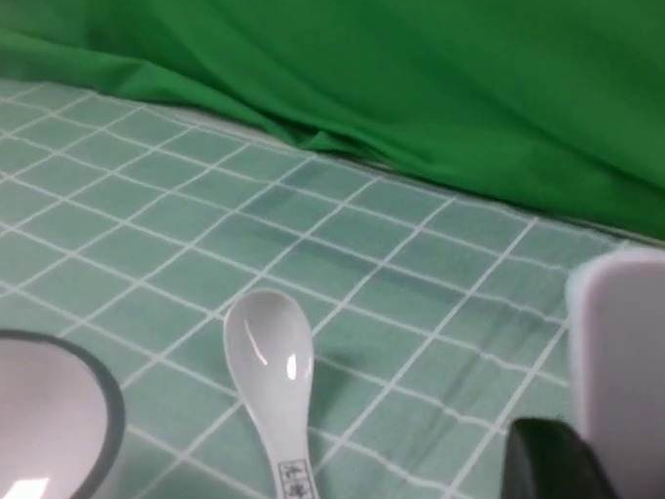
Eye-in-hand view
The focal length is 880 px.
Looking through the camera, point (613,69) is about 18 inches away.
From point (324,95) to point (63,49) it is 8 inches.
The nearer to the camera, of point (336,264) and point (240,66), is point (336,264).
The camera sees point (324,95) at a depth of 22 inches.
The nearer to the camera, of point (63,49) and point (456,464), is point (456,464).
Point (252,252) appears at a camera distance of 18 inches.
